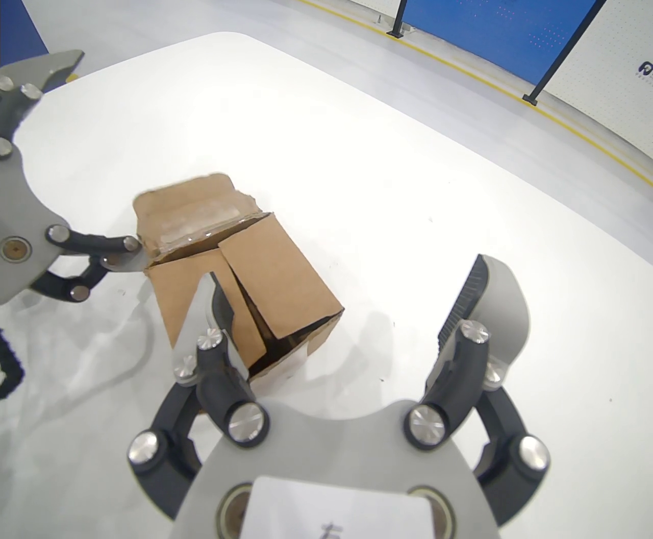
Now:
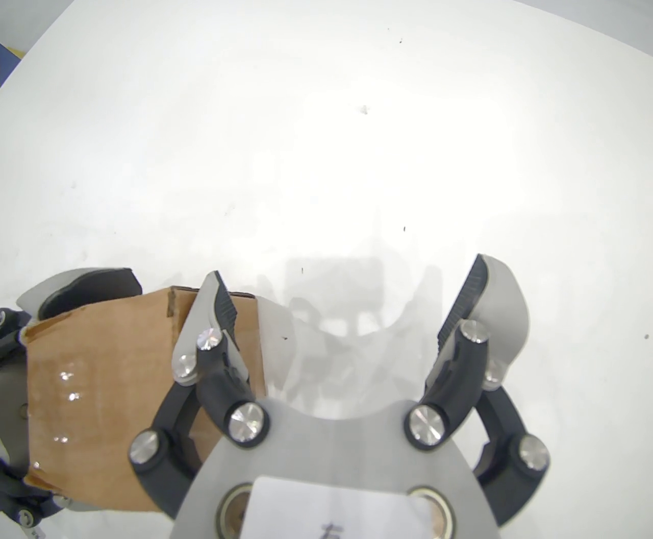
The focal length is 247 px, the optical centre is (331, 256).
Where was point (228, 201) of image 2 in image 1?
[332, 257]
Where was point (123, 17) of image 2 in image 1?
[231, 81]
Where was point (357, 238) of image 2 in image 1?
[433, 306]
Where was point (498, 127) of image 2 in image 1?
[511, 252]
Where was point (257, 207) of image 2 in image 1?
[357, 267]
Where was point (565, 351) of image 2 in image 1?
[568, 406]
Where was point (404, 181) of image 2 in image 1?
[460, 273]
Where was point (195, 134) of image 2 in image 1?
[303, 198]
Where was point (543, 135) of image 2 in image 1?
[536, 262]
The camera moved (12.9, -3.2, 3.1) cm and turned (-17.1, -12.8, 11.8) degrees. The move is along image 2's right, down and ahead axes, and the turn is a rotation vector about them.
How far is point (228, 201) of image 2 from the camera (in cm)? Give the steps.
Same point in image 1: (332, 257)
Lens distortion: small
With the camera's turn undone = (332, 257) rotated by (17.1, 12.8, -11.8) degrees = (382, 174)
Shift in x = 382 - 228 = 154 px
Pixels from centre = 382 - 331 = 51 px
Depth = (focal length × move right - pixels from centre × move ahead) / shift = (247 × 12.9 - 51 × 3.1) / 154 = (3186.3 - 158.1) / 154 = 3028.2 / 154 = 19.7 cm
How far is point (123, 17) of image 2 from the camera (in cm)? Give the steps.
Same point in image 1: (231, 81)
Lens distortion: too large to triangulate
Depth by eye ≈ 27.4 cm
